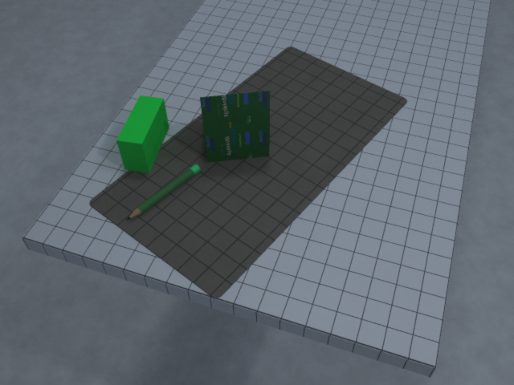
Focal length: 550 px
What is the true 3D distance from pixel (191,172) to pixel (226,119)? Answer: 9.4 centimeters
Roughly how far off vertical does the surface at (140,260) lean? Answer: 90°
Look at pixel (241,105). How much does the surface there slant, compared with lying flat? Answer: 90°
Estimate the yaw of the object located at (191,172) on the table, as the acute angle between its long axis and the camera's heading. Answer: 44°
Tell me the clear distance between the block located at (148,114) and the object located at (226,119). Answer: 5.4 centimeters
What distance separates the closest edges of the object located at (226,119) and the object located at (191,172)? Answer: 2.0 centimeters
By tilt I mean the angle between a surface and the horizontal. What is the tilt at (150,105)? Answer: 0°
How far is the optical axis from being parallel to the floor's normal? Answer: 40°
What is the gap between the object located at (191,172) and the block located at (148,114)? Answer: 4.2 centimeters
